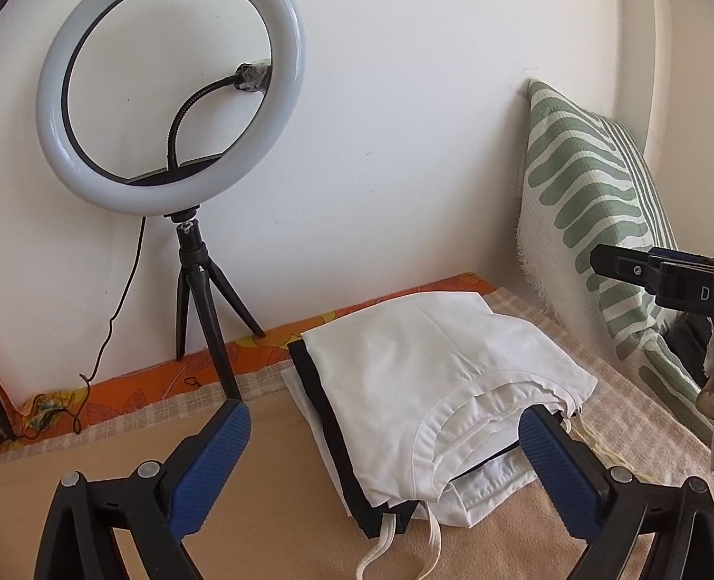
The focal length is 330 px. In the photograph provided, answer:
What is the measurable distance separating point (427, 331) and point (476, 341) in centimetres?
4.7

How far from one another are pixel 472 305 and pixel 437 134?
26.3 centimetres

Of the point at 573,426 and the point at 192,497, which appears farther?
the point at 573,426

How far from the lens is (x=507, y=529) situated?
0.662 feet

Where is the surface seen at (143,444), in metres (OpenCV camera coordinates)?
(-0.242, 0.166, 0.272)

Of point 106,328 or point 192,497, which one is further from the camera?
point 106,328

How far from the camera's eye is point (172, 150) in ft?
0.779

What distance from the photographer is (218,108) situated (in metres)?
0.282

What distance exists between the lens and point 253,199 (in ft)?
1.192

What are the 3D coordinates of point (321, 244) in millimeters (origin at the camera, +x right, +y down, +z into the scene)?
(-49, -62, 439)

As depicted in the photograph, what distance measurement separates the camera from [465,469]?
0.673ft

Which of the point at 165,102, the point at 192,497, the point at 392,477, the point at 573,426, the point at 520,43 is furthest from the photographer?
the point at 520,43

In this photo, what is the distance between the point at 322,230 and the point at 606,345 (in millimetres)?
506

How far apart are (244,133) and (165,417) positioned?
1.031 ft

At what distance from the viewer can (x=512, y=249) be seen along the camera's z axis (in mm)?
663

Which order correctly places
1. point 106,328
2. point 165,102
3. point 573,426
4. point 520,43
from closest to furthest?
point 165,102 < point 573,426 < point 106,328 < point 520,43

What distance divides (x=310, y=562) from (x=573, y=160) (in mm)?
653

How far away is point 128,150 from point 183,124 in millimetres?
66

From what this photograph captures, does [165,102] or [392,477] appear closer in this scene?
[392,477]

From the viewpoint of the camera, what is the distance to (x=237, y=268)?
1.292 ft

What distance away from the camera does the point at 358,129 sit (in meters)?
0.382

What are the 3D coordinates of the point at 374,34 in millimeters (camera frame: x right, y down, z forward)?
(15, -324, 315)

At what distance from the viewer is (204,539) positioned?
0.196 m
